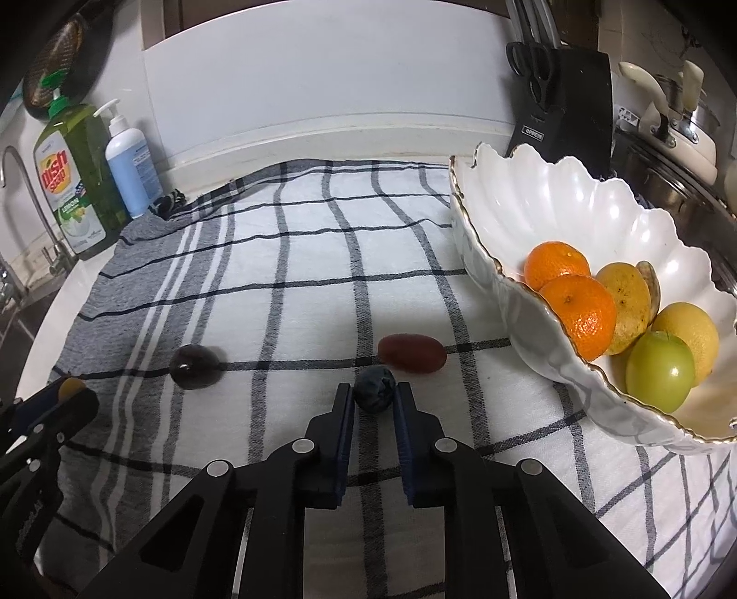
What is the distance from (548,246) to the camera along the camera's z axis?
146 mm

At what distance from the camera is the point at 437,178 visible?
0.937 ft

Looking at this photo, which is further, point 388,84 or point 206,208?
point 388,84

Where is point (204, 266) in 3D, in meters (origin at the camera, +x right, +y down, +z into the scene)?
(-0.140, -0.042, 0.205)

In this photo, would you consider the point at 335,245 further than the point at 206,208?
No

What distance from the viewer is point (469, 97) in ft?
0.987

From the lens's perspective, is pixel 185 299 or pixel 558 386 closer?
pixel 558 386

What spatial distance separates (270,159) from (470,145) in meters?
0.287

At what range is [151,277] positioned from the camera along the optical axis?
0.660 ft

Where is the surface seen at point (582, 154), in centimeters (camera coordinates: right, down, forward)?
(28.2, -21.9, 25.5)

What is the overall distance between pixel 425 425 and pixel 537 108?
39.8 cm

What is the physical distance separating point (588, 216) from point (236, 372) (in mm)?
326

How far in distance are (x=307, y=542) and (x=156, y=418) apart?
109 millimetres

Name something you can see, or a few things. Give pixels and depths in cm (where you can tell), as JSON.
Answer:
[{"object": "red oval fruit", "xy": [412, 352], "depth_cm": 13.5}, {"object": "dark blue berry", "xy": [375, 388], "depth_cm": 11.9}, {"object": "white scalloped bowl", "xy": [529, 216], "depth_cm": 21.6}, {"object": "green apple", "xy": [659, 371]}]

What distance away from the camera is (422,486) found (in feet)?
0.207

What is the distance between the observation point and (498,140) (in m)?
0.343

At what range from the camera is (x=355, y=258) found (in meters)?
0.201

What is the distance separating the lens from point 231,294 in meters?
0.183
